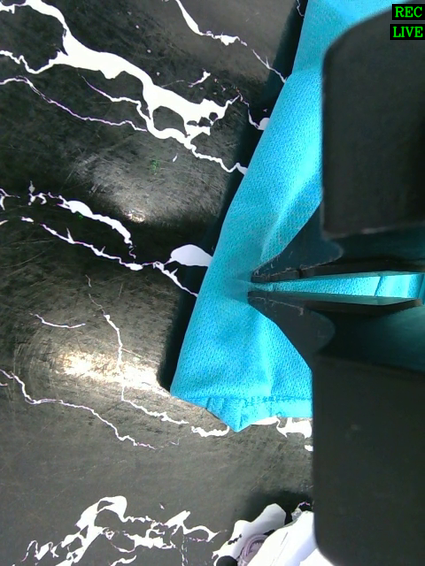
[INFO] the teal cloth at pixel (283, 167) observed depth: 13.9 centimeters
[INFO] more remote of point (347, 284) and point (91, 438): point (347, 284)
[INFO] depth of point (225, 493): 14.8 centimeters
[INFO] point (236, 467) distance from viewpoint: 15.1 centimeters
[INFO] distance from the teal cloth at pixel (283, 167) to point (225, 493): 14.0 centimeters
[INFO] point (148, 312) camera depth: 13.0 centimeters
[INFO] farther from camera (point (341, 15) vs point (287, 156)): point (287, 156)
